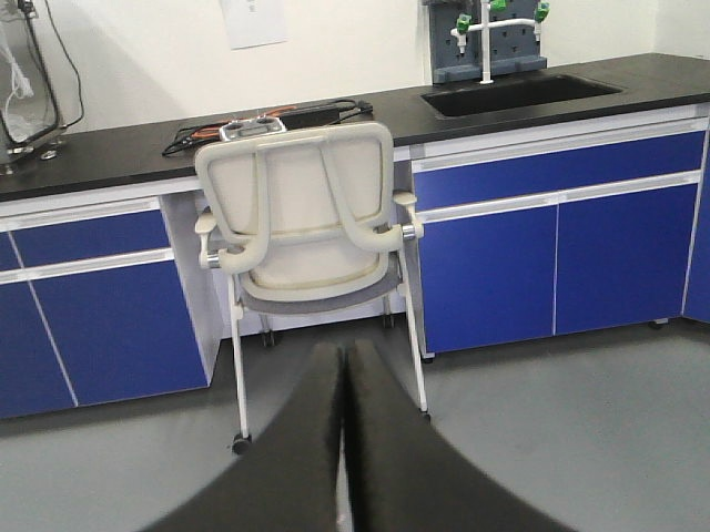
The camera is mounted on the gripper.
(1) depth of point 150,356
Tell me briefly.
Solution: Roughly 1.58 metres from the viewpoint.
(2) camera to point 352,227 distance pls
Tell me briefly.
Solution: Approximately 1.23 metres.
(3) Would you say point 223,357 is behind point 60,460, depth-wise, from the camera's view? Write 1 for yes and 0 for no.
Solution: 1
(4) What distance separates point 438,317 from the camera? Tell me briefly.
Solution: Its depth is about 1.60 metres.
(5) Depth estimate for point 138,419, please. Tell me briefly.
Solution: The depth is 1.65 metres.
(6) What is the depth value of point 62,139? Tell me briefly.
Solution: Approximately 1.89 metres.
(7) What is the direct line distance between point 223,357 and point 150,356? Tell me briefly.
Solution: Looks like 0.35 metres.
